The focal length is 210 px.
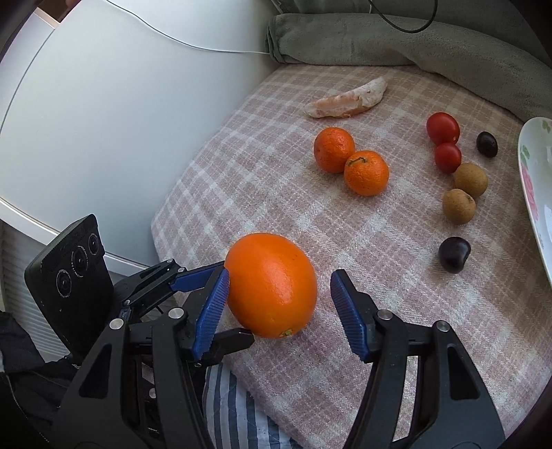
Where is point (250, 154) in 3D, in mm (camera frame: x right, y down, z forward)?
(-33, -80, 259)

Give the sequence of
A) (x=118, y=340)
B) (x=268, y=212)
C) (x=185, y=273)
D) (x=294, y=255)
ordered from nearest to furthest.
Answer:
(x=118, y=340) < (x=294, y=255) < (x=185, y=273) < (x=268, y=212)

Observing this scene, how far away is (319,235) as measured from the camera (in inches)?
6.73

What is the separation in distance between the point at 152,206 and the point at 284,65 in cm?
38.2

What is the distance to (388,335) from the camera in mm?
62

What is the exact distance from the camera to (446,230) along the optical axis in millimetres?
120

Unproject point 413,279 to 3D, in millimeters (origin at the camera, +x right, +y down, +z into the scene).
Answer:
(95, 43, 121)

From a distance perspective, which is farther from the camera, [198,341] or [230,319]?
[230,319]

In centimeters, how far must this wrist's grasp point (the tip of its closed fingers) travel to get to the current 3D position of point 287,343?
6.3

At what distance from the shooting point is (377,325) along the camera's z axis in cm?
7.0

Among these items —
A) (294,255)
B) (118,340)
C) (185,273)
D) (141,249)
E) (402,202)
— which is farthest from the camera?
(141,249)

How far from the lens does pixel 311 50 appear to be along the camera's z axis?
267mm

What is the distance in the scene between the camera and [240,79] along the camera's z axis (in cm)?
33.8

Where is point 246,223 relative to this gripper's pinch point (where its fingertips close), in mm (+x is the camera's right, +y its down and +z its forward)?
(-32, -31, 88)

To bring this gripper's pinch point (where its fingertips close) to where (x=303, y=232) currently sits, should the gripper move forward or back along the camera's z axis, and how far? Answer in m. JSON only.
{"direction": "forward", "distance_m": 0.051}

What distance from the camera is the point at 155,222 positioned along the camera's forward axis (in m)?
0.34

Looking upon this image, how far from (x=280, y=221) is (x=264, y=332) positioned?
0.11 metres

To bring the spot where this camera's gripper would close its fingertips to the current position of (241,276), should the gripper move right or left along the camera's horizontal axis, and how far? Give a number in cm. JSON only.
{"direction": "left", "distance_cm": 2.0}

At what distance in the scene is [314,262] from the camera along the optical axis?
164mm

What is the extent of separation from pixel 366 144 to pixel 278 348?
0.647 feet

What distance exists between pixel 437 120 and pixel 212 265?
23.1cm

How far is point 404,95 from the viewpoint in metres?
0.18

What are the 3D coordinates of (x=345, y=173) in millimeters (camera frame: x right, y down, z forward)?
(54, -35, 158)

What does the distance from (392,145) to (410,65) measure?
0.512ft

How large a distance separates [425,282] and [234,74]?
16.45 inches

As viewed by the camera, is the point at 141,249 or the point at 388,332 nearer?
the point at 388,332

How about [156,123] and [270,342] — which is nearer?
[270,342]
